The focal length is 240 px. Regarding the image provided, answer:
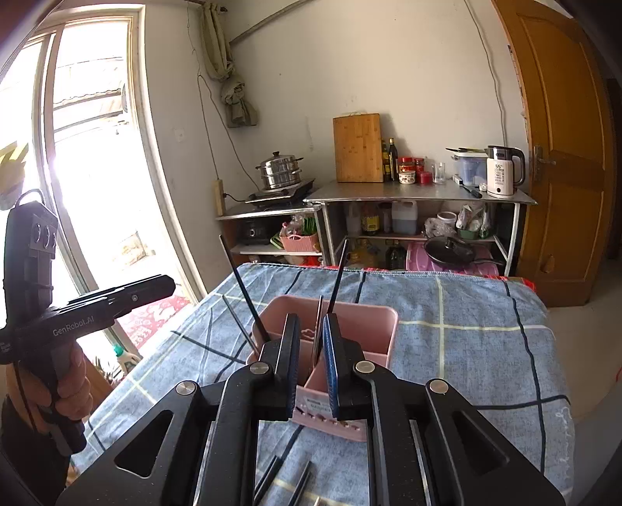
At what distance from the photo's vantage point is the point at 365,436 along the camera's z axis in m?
0.221

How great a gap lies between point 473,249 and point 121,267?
442.3cm

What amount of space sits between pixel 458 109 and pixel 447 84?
17.4cm

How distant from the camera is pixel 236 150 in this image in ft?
5.141

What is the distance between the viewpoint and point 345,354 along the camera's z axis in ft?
0.288

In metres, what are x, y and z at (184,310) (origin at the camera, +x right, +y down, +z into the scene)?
(-1.008, 0.395, 1.728)

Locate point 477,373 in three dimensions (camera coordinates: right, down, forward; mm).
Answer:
(242, 160, 252)

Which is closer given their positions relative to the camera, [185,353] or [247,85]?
[185,353]

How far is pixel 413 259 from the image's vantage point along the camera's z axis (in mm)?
1272

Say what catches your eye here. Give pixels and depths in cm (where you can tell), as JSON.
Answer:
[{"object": "blue plaid cloth", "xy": [467, 331], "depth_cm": 32.9}, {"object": "pink utensil holder", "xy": [373, 331], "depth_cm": 24.9}, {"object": "thin metal utensil", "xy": [318, 331]}]

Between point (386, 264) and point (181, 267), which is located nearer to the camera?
point (181, 267)

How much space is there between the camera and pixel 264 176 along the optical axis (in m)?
1.399

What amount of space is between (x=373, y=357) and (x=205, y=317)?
421 millimetres

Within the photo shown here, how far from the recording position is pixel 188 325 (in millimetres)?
485

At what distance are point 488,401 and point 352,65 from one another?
5.561ft

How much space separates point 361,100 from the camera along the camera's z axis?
4.045 ft

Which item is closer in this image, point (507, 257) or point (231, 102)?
point (507, 257)

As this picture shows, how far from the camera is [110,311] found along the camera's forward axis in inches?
4.60
